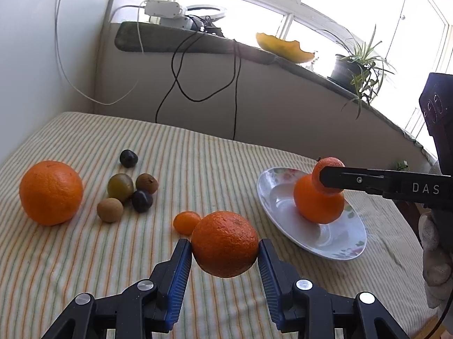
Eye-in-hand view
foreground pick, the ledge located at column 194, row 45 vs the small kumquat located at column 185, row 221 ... the small kumquat
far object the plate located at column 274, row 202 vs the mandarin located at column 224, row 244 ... the plate
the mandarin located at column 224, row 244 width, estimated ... 3.6 centimeters
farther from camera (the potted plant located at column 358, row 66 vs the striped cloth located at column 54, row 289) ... the potted plant
